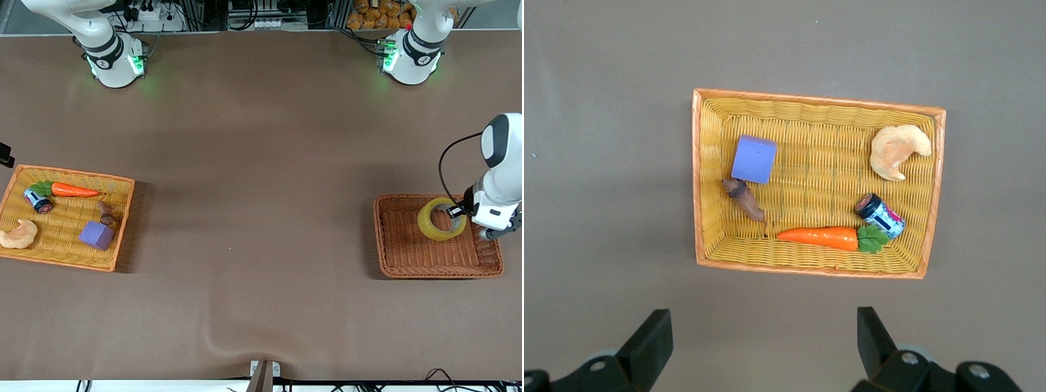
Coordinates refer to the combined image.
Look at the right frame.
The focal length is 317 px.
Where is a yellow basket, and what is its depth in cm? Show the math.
Pixel: (699, 175)
Endpoints: (692, 177), (939, 196)
Size in the image = √((939 - 692)² + (196 - 177)²) = 248 px
Actual size ≈ 39.6 cm
Distance from the camera = focal length · actual size / size in the image = 317 · 39.6 / 248 = 50.6 cm
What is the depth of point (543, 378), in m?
0.098
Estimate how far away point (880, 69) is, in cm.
53.3
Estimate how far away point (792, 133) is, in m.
0.543
